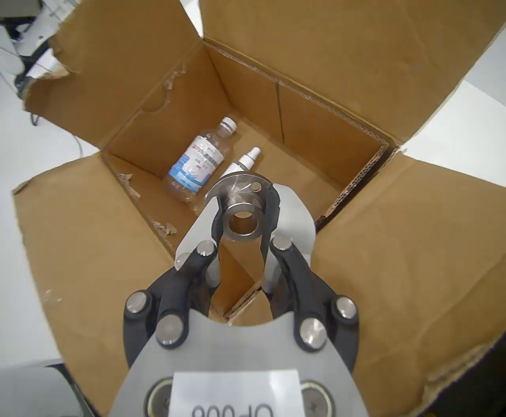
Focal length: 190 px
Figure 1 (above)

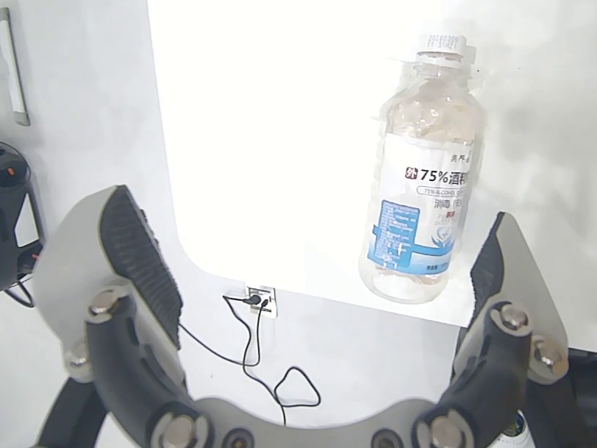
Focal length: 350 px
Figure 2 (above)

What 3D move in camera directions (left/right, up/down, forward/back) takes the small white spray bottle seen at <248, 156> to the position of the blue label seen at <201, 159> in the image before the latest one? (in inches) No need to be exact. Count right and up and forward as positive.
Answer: [-3, 0, 0]
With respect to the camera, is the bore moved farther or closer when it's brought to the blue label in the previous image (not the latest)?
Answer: farther
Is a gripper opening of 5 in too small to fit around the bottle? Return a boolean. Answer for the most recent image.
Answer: false
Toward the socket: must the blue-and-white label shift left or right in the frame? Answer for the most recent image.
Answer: left
